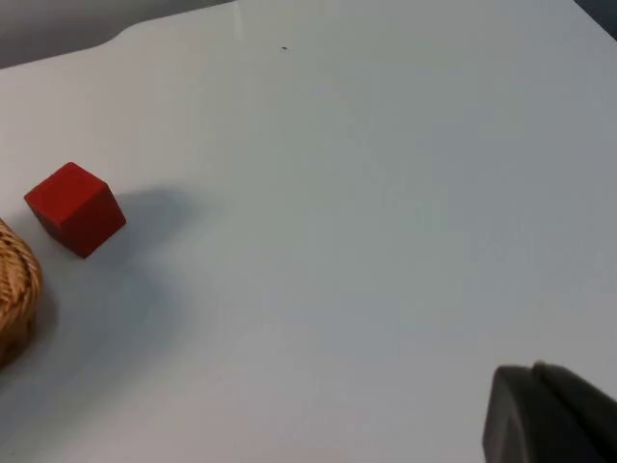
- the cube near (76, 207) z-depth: 18 inches
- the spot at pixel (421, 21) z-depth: 26 inches
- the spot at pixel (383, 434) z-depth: 15 inches
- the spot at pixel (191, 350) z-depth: 17 inches
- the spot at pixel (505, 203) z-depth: 19 inches
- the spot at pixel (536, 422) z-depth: 4 inches
